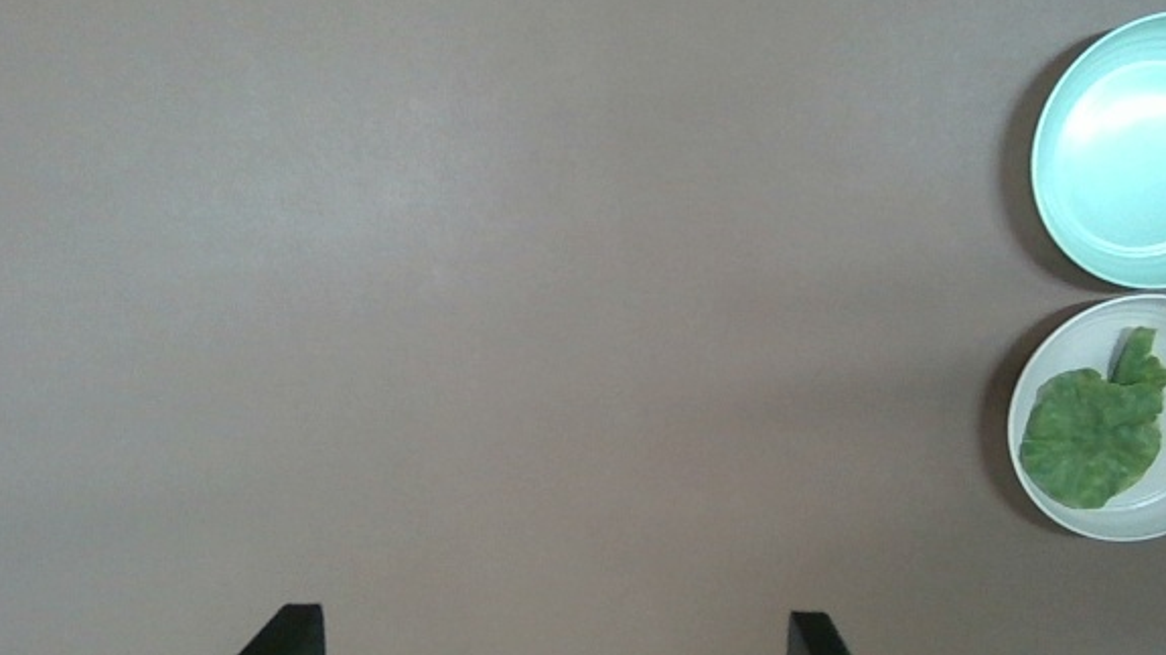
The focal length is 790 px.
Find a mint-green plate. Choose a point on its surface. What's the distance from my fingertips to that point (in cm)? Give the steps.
Where the fingertips would meet: pixel (557, 650), depth ≈ 16.4 cm
Mint-green plate: pixel (1142, 130), depth ≈ 58.5 cm
Ahead = object depth − fingertip depth = 58.5 − 16.4 = 42.1 cm
Right of the fingertips ≈ 41.3 cm
Down from the fingertips ≈ -23.0 cm
Total distance = √(ahead² + right² + down²) = √(42.1² + 41.3² + (-23.0)²) = 63.3 cm
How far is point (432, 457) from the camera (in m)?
0.65
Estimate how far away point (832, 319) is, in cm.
62.2
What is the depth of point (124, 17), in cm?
59.4
